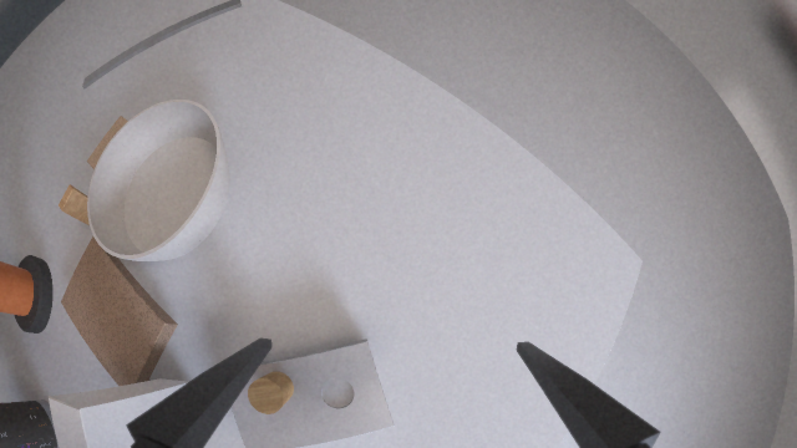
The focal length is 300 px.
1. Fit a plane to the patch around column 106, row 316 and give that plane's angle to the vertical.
Around 90°.
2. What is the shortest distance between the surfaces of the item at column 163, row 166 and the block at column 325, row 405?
Around 9.5 centimeters.
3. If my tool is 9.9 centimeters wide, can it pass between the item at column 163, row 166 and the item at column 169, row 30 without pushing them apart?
Yes.
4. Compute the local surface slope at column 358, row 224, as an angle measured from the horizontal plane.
Around 0°.
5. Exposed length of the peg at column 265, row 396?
Around 3.0 centimeters.
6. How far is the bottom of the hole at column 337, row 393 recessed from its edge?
Around 0.3 centimeters.
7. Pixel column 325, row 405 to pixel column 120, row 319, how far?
Around 18.7 centimeters.
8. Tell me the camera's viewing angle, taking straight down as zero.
Around 20°.
